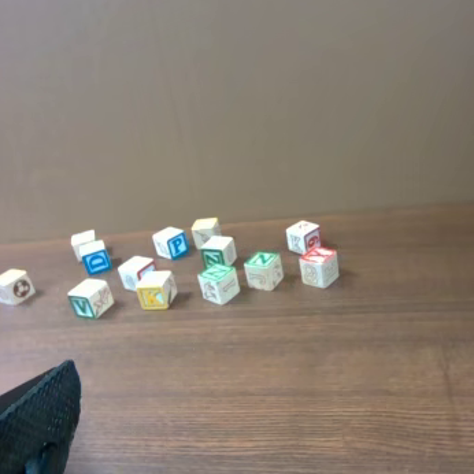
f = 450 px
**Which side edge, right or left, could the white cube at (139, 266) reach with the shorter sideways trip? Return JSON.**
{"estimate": "left"}

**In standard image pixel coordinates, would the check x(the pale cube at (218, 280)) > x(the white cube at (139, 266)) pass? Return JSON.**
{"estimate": "yes"}

